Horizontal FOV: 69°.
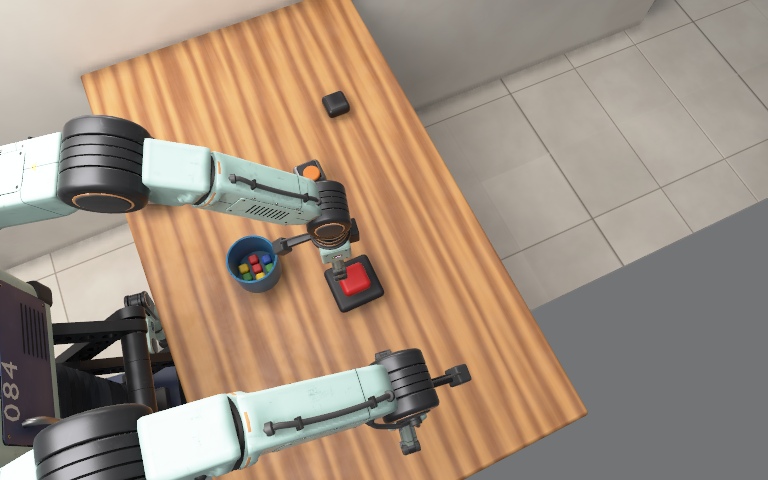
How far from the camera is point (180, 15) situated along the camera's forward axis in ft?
4.363

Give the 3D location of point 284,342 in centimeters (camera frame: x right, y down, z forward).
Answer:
(-20.0, 20.6, 112.4)

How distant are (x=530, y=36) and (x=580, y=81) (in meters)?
0.327

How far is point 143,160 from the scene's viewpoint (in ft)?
2.114

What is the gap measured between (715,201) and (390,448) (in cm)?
167.0

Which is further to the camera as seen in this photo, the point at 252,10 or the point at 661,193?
the point at 661,193

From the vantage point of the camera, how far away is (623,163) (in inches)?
83.53

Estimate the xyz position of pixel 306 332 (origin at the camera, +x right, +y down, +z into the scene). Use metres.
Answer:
(-0.157, 0.187, 1.132)

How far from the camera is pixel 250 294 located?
1.159 m

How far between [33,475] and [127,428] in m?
0.093

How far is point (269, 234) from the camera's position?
1210 millimetres

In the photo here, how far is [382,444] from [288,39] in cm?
98.6

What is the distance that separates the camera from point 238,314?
114.3 cm

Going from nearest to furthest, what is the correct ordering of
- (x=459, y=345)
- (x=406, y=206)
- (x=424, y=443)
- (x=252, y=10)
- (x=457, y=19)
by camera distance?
1. (x=424, y=443)
2. (x=459, y=345)
3. (x=406, y=206)
4. (x=252, y=10)
5. (x=457, y=19)

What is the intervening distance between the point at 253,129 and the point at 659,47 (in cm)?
185.9

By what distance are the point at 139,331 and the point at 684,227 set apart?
1.846 metres

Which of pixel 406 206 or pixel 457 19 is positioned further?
pixel 457 19

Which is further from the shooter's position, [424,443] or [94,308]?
[94,308]

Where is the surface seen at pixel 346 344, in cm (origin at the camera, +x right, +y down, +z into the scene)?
(-7.5, 21.0, 112.5)

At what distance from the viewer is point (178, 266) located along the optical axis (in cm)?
117.9

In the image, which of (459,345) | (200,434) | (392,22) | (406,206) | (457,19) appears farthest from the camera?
(457,19)

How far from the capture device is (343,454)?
41.25 inches

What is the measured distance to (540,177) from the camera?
2092mm
